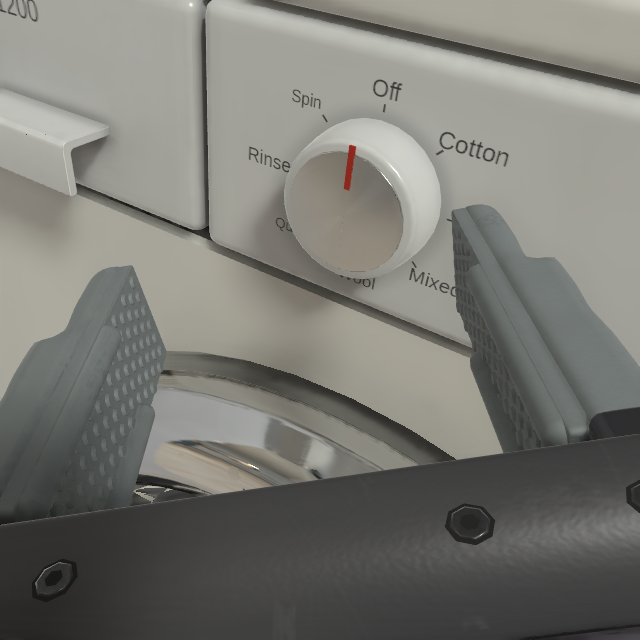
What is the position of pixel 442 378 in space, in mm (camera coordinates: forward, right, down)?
(242, 49, 24)

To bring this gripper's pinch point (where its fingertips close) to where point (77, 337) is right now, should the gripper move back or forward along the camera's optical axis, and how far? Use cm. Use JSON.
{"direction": "back", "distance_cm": 3.2}

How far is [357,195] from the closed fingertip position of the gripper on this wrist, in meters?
0.050

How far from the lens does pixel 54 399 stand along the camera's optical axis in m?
0.107

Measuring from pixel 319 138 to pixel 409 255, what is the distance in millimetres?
48

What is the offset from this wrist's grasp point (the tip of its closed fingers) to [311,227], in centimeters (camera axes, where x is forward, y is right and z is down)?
(5.2, 0.2, -2.3)

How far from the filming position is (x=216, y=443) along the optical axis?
10.85 inches

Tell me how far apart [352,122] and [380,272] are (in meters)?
0.049

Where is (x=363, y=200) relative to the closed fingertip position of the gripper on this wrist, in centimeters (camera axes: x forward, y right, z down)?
(3.6, 1.9, -2.9)

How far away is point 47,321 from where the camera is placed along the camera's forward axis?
0.380 meters

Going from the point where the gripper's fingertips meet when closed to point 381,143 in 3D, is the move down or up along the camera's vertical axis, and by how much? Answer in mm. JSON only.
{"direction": "up", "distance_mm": 45}

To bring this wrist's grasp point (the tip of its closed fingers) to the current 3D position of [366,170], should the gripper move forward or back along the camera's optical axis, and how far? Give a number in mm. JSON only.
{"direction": "forward", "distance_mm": 30}

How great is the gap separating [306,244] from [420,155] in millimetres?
49

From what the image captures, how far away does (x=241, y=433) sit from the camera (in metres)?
0.273

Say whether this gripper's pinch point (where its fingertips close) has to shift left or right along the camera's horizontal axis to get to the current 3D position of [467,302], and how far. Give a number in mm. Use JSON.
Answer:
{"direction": "right", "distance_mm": 39}

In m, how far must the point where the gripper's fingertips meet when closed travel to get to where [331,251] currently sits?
0.056

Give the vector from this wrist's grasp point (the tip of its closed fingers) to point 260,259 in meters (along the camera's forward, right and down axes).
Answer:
(0.102, -0.020, -0.017)

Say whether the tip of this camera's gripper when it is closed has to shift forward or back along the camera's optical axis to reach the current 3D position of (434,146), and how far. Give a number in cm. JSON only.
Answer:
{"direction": "forward", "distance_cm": 3.8}

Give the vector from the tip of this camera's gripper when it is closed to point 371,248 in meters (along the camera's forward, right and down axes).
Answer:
(0.044, 0.022, -0.015)

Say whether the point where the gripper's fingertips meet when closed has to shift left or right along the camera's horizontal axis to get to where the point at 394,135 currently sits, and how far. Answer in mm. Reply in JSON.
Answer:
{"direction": "right", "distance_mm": 28}
